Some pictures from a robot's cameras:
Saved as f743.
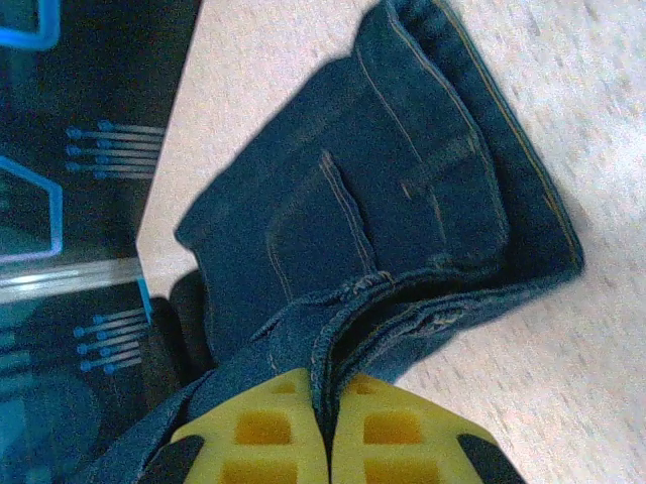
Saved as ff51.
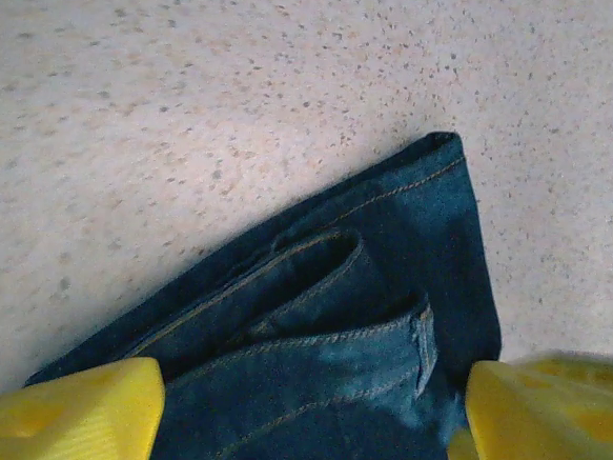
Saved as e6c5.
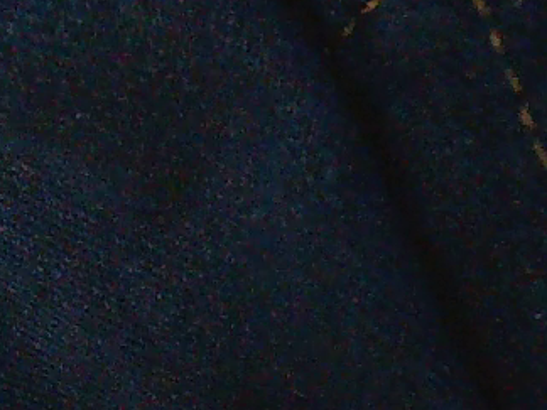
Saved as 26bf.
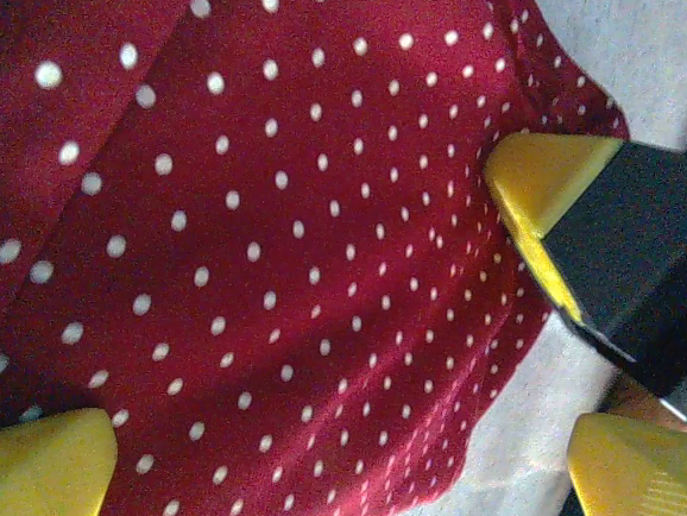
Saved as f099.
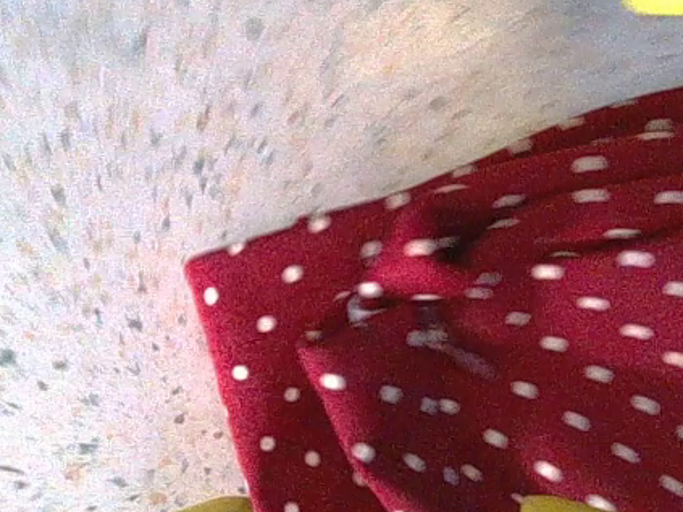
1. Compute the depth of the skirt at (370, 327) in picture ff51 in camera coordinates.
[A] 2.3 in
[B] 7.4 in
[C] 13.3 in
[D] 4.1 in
B
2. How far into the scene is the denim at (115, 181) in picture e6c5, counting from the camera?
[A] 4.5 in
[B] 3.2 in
B
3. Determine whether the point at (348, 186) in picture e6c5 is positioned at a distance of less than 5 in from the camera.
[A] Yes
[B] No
A
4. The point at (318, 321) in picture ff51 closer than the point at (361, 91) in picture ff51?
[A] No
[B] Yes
B
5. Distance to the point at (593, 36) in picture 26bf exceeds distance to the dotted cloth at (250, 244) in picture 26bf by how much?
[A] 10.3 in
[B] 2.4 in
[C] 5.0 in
C
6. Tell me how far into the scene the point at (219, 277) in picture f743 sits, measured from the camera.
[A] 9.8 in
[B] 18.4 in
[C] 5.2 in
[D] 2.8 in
B
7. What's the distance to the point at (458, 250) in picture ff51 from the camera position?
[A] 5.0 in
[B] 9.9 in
B
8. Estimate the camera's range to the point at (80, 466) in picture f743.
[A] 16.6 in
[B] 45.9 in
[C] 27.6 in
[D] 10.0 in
C
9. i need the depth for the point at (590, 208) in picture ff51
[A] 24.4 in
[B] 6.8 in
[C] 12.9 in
C
